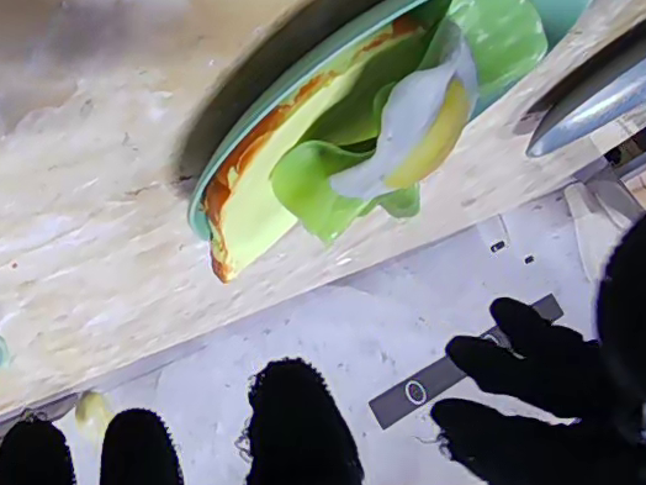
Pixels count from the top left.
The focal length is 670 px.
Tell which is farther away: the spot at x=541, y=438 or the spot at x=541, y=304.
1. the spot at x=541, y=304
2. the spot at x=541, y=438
1.
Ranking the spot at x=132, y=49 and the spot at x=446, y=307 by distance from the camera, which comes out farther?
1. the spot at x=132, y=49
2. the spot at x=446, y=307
2.
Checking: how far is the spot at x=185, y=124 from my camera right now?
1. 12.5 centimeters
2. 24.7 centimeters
2.
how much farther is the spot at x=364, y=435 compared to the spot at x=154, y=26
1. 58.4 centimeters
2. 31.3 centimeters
1.
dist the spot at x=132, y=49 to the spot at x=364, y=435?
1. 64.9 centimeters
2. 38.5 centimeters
1.
